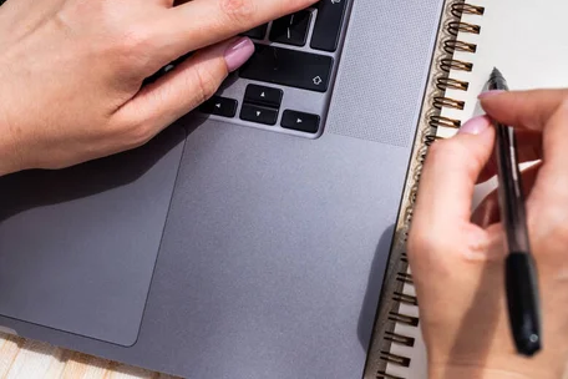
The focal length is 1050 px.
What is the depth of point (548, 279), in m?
0.46
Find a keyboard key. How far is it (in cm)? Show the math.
Position in the image: (289, 67)
Opposite edges: (247, 62), (330, 74)
Size in the image = sqrt((330 - 247)^2 + (74 - 62)^2) = 84 px
Actual size ≈ 4.4 cm
Distance = focal length * actual size / size in the image = 1050 * 4.4 / 84 = 55.0 cm
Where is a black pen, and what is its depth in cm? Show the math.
Position in the image: (516, 239)
Opposite edges: (493, 67), (528, 354)
Size in the image = sqrt((528 - 493)^2 + (354 - 67)^2) = 289 px
Actual size ≈ 11.5 cm
Distance = focal length * actual size / size in the image = 1050 * 11.5 / 289 = 41.8 cm
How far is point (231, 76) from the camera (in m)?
0.56
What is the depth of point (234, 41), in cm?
55.7
